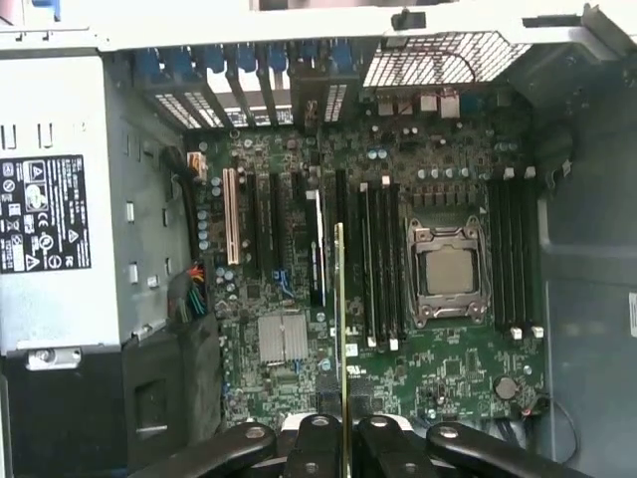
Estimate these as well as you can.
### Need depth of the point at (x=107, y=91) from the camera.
Its depth is about 22.4 cm.

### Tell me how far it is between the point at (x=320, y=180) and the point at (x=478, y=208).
I'd say 16.8 cm.

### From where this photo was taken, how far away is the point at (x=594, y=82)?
It's roughly 27.2 cm from the lens.

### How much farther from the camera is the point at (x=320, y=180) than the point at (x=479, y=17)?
It's 8.0 cm farther away.

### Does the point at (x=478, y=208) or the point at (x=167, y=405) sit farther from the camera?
The more distant is the point at (x=478, y=208).

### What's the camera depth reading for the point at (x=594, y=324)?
Estimated at 31.0 cm.

